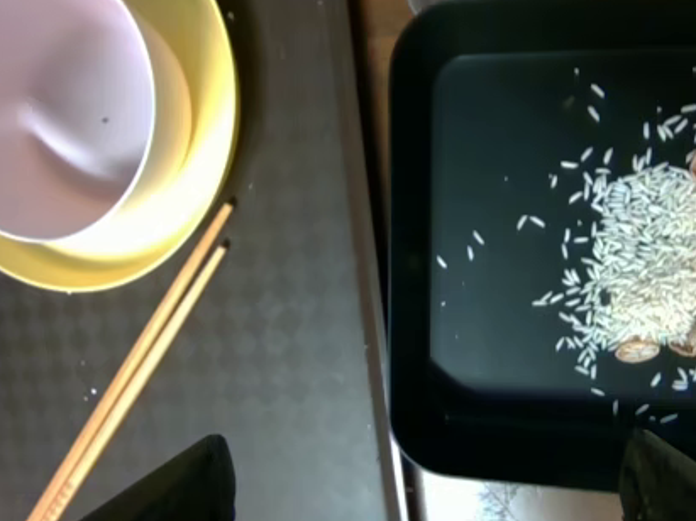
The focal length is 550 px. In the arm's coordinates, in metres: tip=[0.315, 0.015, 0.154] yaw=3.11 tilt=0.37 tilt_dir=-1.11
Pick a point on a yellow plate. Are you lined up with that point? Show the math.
Yellow plate: at (92, 266)
Where the gripper would land: (482, 319)
Gap right in the picture ≈ -0.200 m
Gap up in the picture ≈ 0.022 m
Picture right, in the arm's axes = (cos(yaw), sin(yaw)) = (cos(3.11), sin(3.11)) = (-1.000, 0.032)
Picture up, in the arm's axes = (-sin(yaw), cos(yaw)) = (-0.032, -1.000)
Move = gap right × picture right + gap up × picture up = -0.200 × (-1.000, 0.032) + 0.022 × (-0.032, -1.000) = (0.199, -0.028) m
Goal = tip + move = (0.315, 0.015) + (0.199, -0.028) = (0.514, -0.013) m
Length of the move = √(0.199² + (-0.028)²) = 0.201 m
Lined up (within 0.02 m)? 0.201 ≥ 0.02, so no
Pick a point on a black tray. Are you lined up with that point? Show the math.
Black tray: at (498, 415)
Where the gripper would land: (482, 319)
Gap right in the picture ≈ 0.008 m
Gap up in the picture ≈ -0.046 m
Picture right, in the arm's axes = (cos(yaw), sin(yaw)) = (cos(3.11), sin(3.11)) = (-1.000, 0.032)
Picture up, in the arm's axes = (-sin(yaw), cos(yaw)) = (-0.032, -1.000)
Move = gap right × picture right + gap up × picture up = 0.008 × (-1.000, 0.032) + (-0.046) × (-0.032, -1.000) = (-0.007, 0.046) m
Goal = tip + move = (0.315, 0.015) + (-0.007, 0.046) = (0.308, 0.061) m
Length of the move = √((-0.007)² + 0.046²) = 0.047 m
Lined up (within 0.02 m)? 0.047 ≥ 0.02, so no
